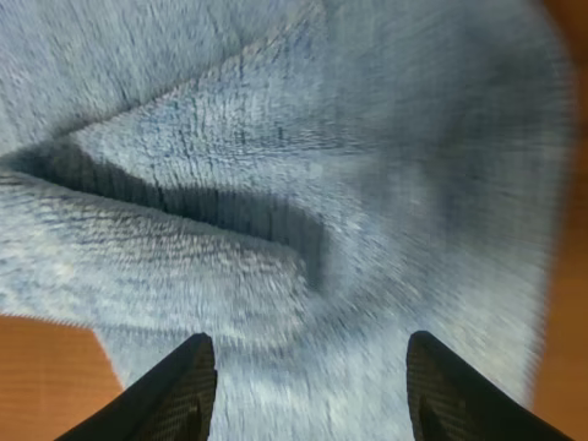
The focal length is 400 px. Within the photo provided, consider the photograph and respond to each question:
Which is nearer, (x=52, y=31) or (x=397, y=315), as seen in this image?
(x=397, y=315)

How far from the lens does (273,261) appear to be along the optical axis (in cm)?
14.7

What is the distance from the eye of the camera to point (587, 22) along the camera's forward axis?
12.6 cm

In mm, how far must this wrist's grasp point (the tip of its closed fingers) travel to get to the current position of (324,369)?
74

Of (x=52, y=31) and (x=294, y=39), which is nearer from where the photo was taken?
(x=294, y=39)

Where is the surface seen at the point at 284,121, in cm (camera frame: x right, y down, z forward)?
(-0.3, -3.8, 15.5)

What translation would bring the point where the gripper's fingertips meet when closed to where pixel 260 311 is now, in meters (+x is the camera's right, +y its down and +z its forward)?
(-0.015, 0.000, 0.057)

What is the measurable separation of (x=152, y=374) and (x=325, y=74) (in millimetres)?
120

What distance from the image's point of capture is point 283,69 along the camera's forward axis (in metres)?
0.152

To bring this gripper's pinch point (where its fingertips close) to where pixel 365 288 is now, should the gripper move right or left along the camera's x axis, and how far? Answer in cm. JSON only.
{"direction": "right", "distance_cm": 2.6}

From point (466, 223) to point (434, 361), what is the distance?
8.0 cm

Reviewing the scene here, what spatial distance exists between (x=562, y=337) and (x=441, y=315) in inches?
1.63

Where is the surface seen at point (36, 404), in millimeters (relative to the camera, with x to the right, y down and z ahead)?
(-135, 96, 210)

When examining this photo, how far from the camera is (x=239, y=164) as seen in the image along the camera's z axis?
161 mm

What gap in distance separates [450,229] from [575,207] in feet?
0.136

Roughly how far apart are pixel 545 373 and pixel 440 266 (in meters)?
0.053

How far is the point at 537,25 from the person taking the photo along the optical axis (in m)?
0.130

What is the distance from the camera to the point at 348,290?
0.517ft

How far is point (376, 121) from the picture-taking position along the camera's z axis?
0.148 metres

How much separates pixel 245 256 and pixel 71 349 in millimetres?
118

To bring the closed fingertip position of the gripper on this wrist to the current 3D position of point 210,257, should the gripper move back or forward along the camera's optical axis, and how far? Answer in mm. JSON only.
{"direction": "forward", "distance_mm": 52}

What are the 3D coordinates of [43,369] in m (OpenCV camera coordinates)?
(-0.128, 0.076, 0.206)

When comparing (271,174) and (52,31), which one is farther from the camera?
(52,31)

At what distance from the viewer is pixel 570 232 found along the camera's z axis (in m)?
0.133

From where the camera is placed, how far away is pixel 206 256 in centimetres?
14.7
